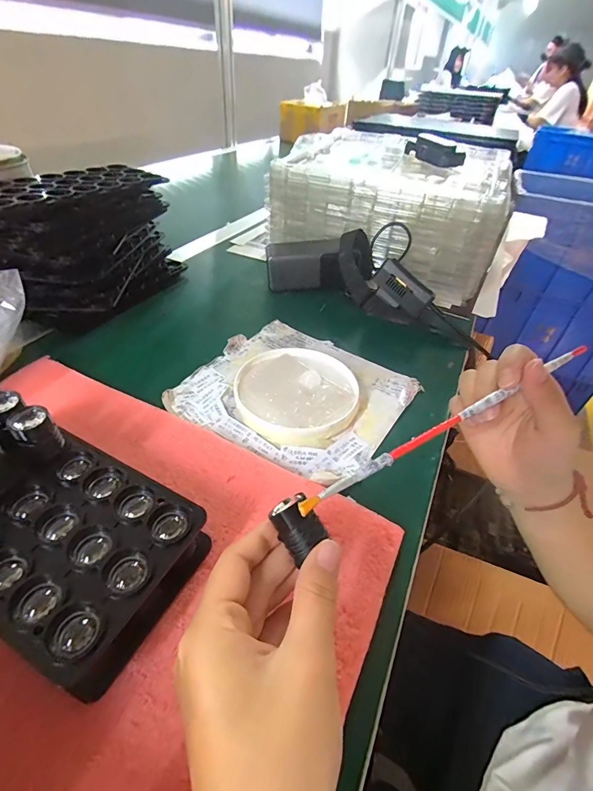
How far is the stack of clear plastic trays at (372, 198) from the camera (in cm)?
63.3
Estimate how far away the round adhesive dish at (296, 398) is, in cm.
36.9
